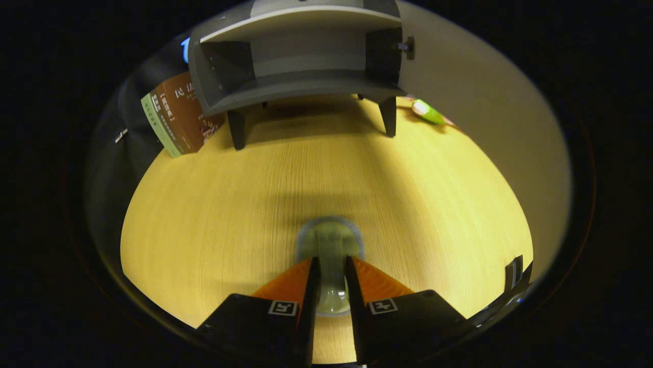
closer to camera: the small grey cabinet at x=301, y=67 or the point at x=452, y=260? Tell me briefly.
Should be the point at x=452, y=260.
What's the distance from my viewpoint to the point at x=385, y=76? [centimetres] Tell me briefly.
25.6 centimeters.
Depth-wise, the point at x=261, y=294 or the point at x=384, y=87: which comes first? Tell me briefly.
The closer one is the point at x=261, y=294.
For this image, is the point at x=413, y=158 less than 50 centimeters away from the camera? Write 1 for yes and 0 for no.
1
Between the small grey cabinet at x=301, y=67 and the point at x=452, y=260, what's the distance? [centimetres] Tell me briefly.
60.5 centimeters or so.
